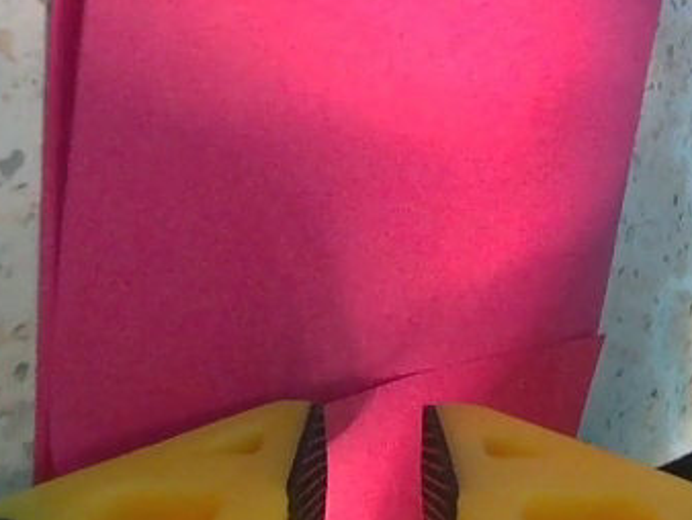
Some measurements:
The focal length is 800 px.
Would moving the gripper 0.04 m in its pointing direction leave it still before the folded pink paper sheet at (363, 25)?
no
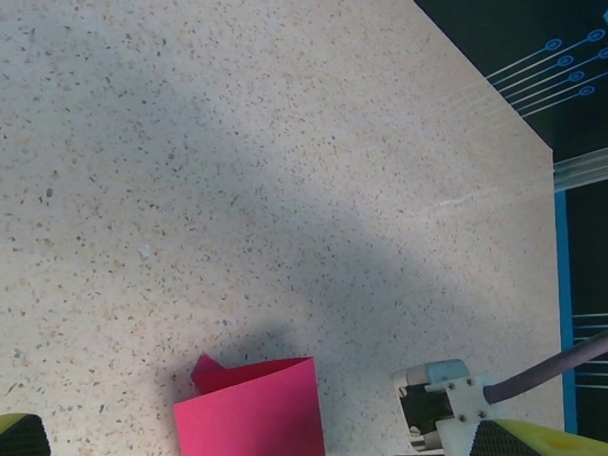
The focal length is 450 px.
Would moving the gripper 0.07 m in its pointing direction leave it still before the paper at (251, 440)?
yes
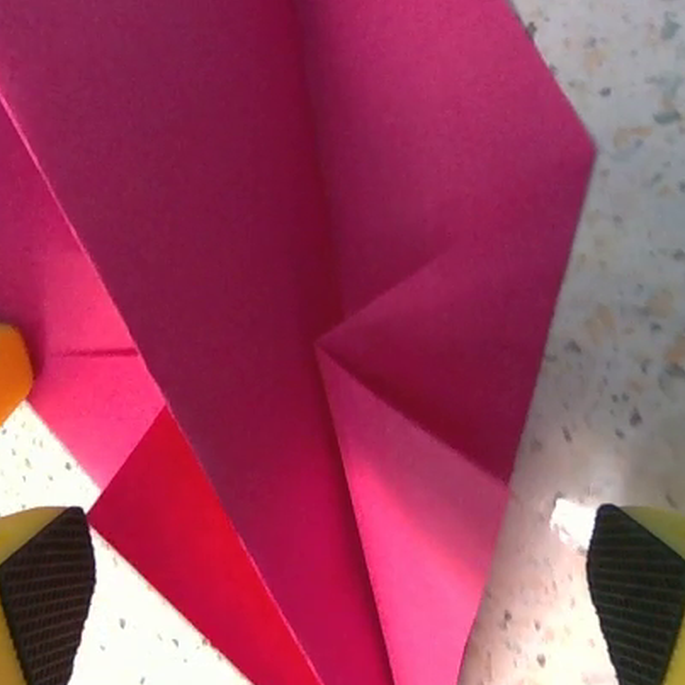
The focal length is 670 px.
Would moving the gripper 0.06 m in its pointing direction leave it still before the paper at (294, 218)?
no
